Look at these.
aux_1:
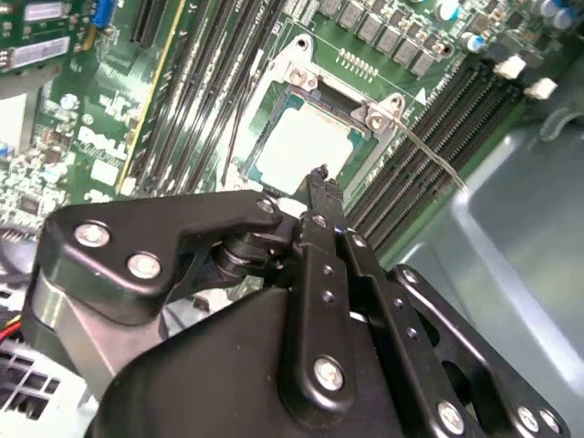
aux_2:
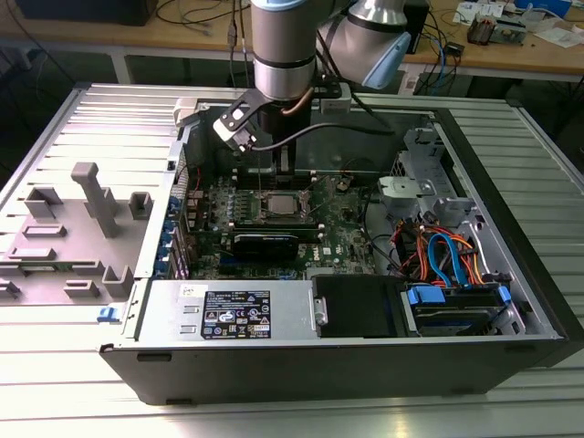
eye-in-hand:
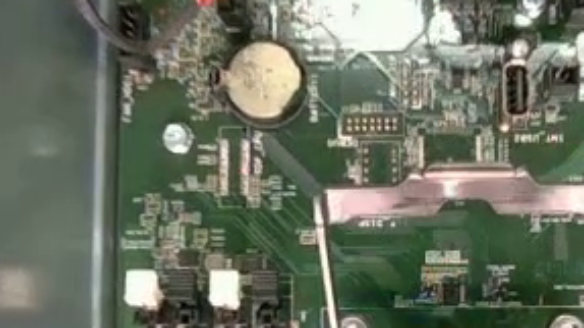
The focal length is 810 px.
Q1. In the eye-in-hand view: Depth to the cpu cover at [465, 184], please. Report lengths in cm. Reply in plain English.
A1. Maybe 15.5 centimetres.

